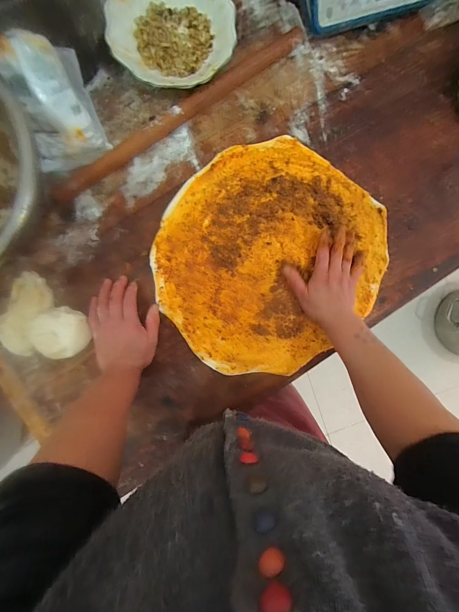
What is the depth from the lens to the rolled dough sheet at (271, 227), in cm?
46.5
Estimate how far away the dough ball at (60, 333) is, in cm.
42.8
